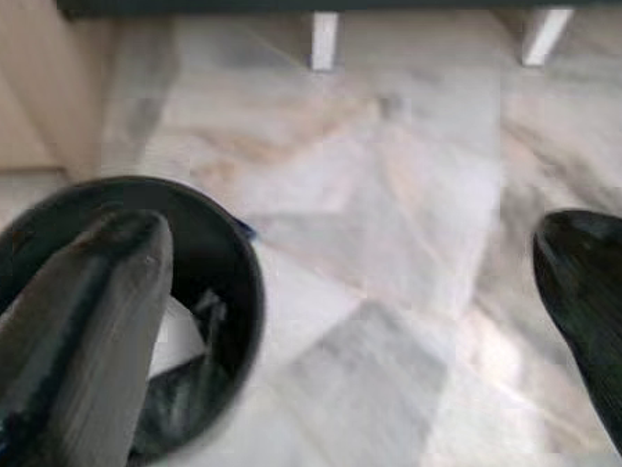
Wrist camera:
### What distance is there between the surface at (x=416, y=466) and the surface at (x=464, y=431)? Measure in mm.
Around 83 millimeters, point to point.

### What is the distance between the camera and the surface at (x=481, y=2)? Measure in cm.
79.9 centimeters, roughly.

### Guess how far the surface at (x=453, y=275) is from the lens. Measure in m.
0.885 meters from the camera.

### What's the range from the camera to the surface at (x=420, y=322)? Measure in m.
I'd estimate 0.853 meters.

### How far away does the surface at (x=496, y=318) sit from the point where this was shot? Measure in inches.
Roughly 33.8 inches.

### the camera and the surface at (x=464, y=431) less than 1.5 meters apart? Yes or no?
Yes

